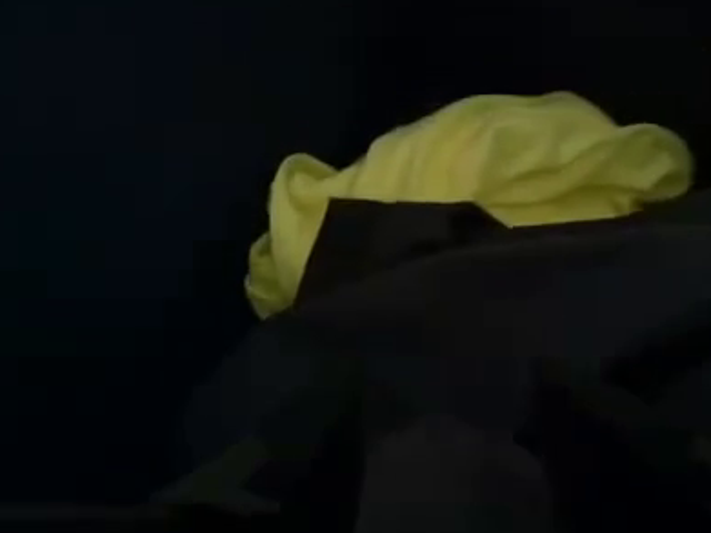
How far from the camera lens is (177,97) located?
25.0 cm

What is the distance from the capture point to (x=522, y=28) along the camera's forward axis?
31.1 centimetres

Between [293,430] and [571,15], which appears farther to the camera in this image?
[571,15]

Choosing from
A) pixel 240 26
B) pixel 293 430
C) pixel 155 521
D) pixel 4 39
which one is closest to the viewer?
pixel 155 521

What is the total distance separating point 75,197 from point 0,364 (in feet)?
0.22

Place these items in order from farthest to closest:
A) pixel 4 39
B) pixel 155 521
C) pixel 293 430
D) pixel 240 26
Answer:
pixel 240 26, pixel 4 39, pixel 293 430, pixel 155 521

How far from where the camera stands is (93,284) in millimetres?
246

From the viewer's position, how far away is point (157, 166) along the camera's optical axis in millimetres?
255

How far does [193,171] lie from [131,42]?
0.06 m

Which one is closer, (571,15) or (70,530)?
(70,530)

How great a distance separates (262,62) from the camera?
0.913 feet

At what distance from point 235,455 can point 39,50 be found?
182mm

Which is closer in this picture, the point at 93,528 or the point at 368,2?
the point at 93,528

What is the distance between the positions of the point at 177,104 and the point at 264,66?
0.05m

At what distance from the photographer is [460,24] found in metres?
0.32

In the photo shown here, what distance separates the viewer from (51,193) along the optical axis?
0.22m

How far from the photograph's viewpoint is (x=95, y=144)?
0.23 m

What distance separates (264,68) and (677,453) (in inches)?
10.11

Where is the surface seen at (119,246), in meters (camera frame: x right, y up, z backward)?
(-0.096, 0.008, -0.250)

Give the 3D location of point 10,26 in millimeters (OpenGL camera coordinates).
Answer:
(-105, 74, -190)

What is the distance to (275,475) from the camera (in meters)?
0.06

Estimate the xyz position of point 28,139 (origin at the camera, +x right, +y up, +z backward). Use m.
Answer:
(-0.110, 0.043, -0.208)

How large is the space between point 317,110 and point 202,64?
3.11 inches
